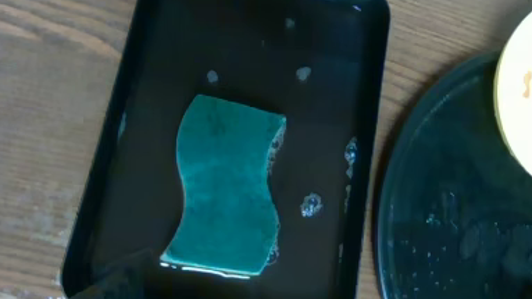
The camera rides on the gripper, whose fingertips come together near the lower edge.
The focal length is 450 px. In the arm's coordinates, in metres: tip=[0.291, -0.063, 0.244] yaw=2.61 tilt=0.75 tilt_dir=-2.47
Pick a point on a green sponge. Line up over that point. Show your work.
Green sponge: at (224, 185)
Spot straight below the gripper: (223, 259)
Error right in the picture ≈ -0.002 m
Error up in the picture ≈ 0.051 m
Picture right, in the arm's axes = (cos(yaw), sin(yaw)) = (cos(2.61), sin(2.61)) = (-0.862, 0.507)
Picture up, in the arm's axes = (-sin(yaw), cos(yaw)) = (-0.507, -0.862)
Move = error right × picture right + error up × picture up = -0.002 × (-0.862, 0.507) + 0.051 × (-0.507, -0.862) = (-0.024, -0.045) m
Goal = tip + move = (0.291, -0.063) + (-0.024, -0.045) = (0.267, -0.108) m
Distance to move = √((-0.024)² + (-0.045)²) = 0.051 m
Lined up before the move (within 0.02 m)? 0.051 ≥ 0.02, so no
